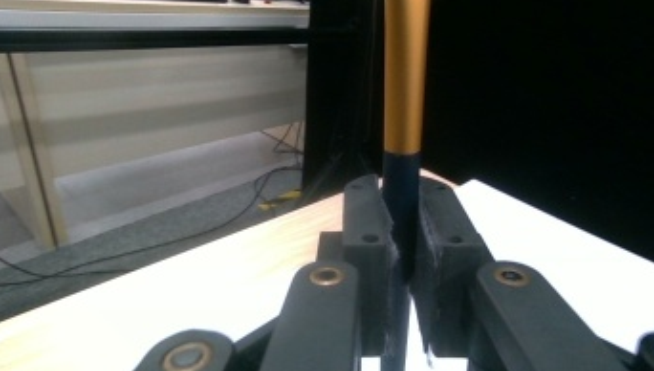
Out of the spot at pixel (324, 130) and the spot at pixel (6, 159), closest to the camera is the spot at pixel (6, 159).
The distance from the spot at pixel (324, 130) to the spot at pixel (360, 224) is 142.9 centimeters.
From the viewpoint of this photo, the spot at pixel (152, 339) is 32.0 centimeters away.
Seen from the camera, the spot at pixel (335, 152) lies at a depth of 156.7 centimeters.
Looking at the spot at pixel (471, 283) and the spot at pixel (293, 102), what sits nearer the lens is the spot at pixel (471, 283).
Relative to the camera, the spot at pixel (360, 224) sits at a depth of 8.3 centimeters.
